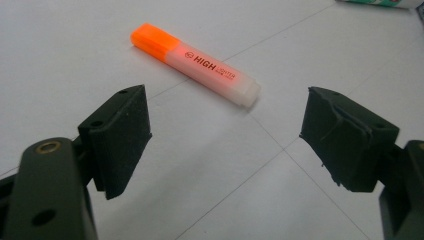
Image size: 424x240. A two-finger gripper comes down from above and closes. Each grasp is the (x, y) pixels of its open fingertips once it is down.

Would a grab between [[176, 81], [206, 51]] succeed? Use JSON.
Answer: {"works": true}

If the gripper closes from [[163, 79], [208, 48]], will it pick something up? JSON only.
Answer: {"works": true}

